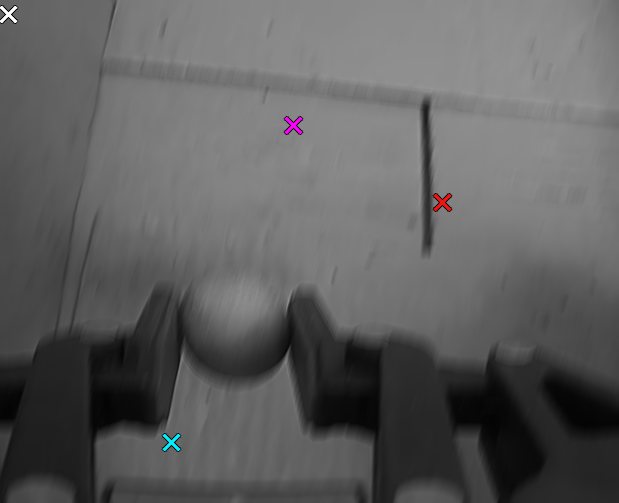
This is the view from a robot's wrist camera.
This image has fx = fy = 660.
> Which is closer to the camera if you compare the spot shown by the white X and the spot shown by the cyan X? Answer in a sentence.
In the comparison between the spot shown by the white X and the spot shown by the cyan X, the closer to the camera is the spot shown by the white X.
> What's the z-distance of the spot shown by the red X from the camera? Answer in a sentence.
The estimated depth of the spot shown by the red X from the camera is 25.3 cm.
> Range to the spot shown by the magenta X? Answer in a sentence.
The estimated depth of the spot shown by the magenta X from the camera is 25.6 cm.
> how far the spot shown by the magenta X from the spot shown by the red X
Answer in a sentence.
The real-world distance between the spot shown by the magenta X and the spot shown by the red X is approximately 6.6 cm.
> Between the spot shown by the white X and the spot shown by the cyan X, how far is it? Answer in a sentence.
From the spot shown by the cyan X to the spot shown by the white X it is 14.9 cm.
